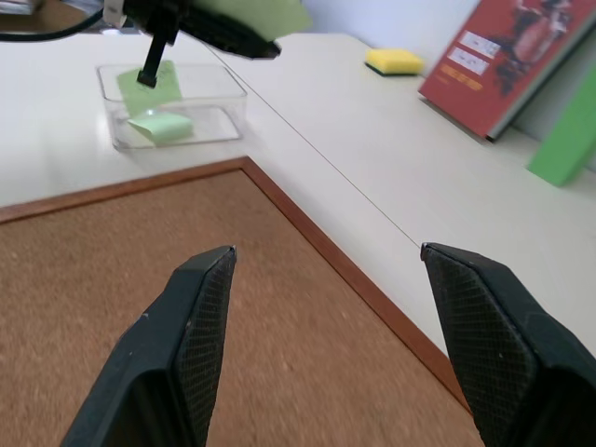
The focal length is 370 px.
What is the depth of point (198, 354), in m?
0.068
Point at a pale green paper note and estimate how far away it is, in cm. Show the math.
Pixel: (162, 128)
Endpoints: (139, 132), (191, 122)
Size in pixels = sqrt((191 - 139)**2 + (132 - 122)**2) = 53 px
Physical size ~ 5.5 cm
Depth = focal length * physical size / size in pixels = 370 * 5.5 / 53 = 38.4 cm
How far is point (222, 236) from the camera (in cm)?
28.8
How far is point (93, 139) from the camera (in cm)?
37.5
